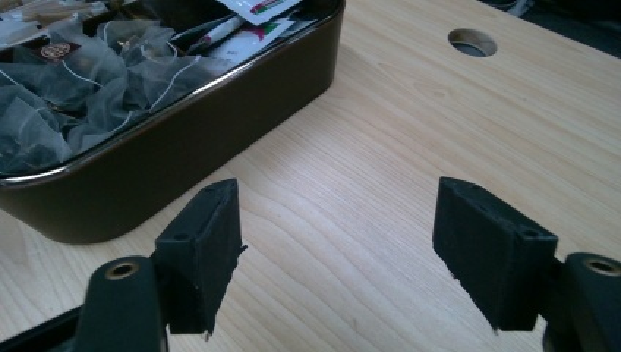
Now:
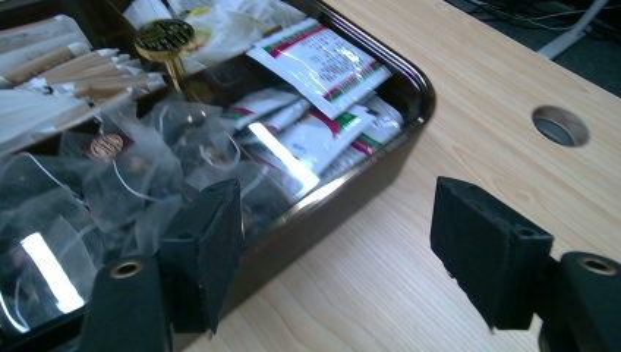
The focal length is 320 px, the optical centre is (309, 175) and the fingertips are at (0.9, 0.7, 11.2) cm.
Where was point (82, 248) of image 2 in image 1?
[40, 120]
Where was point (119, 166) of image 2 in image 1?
[68, 62]
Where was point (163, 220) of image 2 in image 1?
[109, 97]
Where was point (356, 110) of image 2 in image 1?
[279, 20]
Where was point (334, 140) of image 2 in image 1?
[261, 41]
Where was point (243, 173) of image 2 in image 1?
[179, 63]
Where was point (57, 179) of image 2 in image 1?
[12, 78]
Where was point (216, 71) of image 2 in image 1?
[155, 1]
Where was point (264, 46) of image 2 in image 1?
out of view
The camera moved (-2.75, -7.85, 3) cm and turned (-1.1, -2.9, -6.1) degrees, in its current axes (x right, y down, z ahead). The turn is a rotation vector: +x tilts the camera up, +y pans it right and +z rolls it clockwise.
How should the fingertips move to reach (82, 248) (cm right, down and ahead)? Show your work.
Match in image 1: (40, 120)
Lens distortion: small
Corrected for the turn = (40, 120) rotated by (1.1, 2.9, 6.1) degrees = (73, 89)
Shift in y = 89 - 248 = -159 px
Pixels from centre = 89 - 175 = -86 px
Depth = (focal length * move down - pixels from centre * move ahead) / shift = (320 * (-7.85) - (-86) * 3) / (-159) = (-2512 - (-258)) / (-159) = -2254 / (-159) = 14.2 cm
Right of the camera = (x - centre x) * depth / focal length = (82 - 309) * 14.2 / 320 = -10.1 cm
Down from the camera = (y - centre y) * depth / focal length = (248 - 175) * 14.2 / 320 = 3.2 cm
Offset = (right, down, depth) - fingertips = (-10.1, 3.2, 14.2) - (0.9, 0.7, 11.2) = (-11.0, 2.5, 3.0) cm
Between the fingers? no
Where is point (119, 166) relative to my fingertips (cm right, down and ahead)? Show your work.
Match in image 1: (68, 62)
Lens distortion: small
Corrected for the turn = (68, 62) rotated by (1.1, 2.9, 6.1) degrees = (104, 36)
Shift in y = 36 - 166 = -130 px
Pixels from centre = 36 - 175 = -139 px
Depth = (focal length * move down - pixels from centre * move ahead) / shift = (320 * (-7.85) - (-139) * 3) / (-130) = (-2512 - (-417)) / (-130) = -2095 / (-130) = 16.1 cm
Right of the camera = (x - centre x) * depth / focal length = (119 - 309) * 16.1 / 320 = -9.6 cm
Down from the camera = (y - centre y) * depth / focal length = (166 - 175) * 16.1 / 320 = -0.5 cm
Offset = (right, down, depth) - fingertips = (-9.6, -0.5, 16.1) - (0.9, 0.7, 11.2) = (-10.5, -1.2, 4.9) cm
Between the fingers? no
